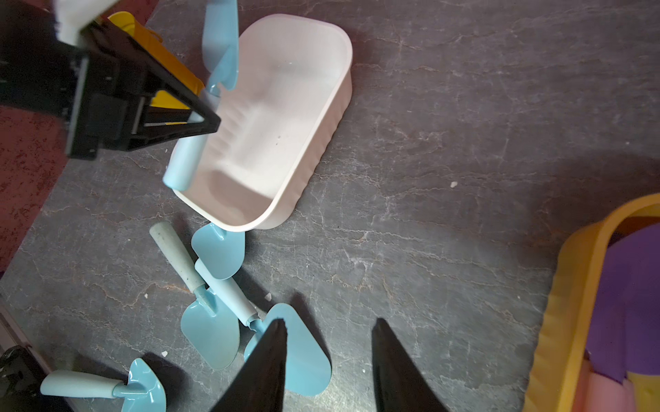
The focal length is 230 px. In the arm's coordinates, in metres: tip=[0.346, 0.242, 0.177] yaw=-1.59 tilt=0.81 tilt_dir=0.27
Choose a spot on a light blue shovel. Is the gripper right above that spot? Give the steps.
Light blue shovel: pixel (143, 393)
Where the gripper would land: (371, 300)
Error right in the image ≈ -0.284 m
Error up in the image ≈ -0.108 m
Image right, in the arm's axes = (cos(yaw), sin(yaw)) = (cos(-1.59), sin(-1.59)) = (-0.019, -1.000)
Image up, in the arm's axes = (-sin(yaw), cos(yaw)) = (1.000, -0.019)
Move = error right × image right + error up × image up = -0.284 × (-0.019, -1.000) + (-0.108) × (1.000, -0.019) = (-0.103, 0.286) m
Goal = tip + move = (0.346, 0.242) + (-0.103, 0.286) = (0.243, 0.528) m
Distance to move = √((-0.103)² + 0.286²) = 0.304 m
Lined up (within 0.02 m)? 0.304 ≥ 0.02, so no
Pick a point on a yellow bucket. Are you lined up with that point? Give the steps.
Yellow bucket: pixel (571, 299)
Where the gripper would land: (371, 300)
Error right in the image ≈ 0.144 m
Error up in the image ≈ 0.009 m
Image right, in the arm's axes = (cos(yaw), sin(yaw)) = (cos(-1.59), sin(-1.59)) = (-0.019, -1.000)
Image up, in the arm's axes = (-sin(yaw), cos(yaw)) = (1.000, -0.019)
Move = error right × image right + error up × image up = 0.144 × (-0.019, -1.000) + 0.009 × (1.000, -0.019) = (0.006, -0.144) m
Goal = tip + move = (0.346, 0.242) + (0.006, -0.144) = (0.352, 0.098) m
Distance to move = √(0.006² + (-0.144)²) = 0.144 m
Lined up (within 0.02 m)? 0.144 ≥ 0.02, so no
